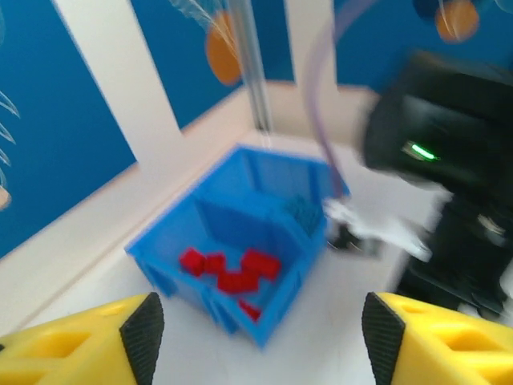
Sideways adjustment for the red lego seen at (262, 264)? Answer in a sentence.
Answer:
It's 0.5 cm right.
How far does the arm still need to advance before the fingertips are even with the red lego seen at (262, 264)? Tell me briefly.
Answer:
About 34.6 cm.
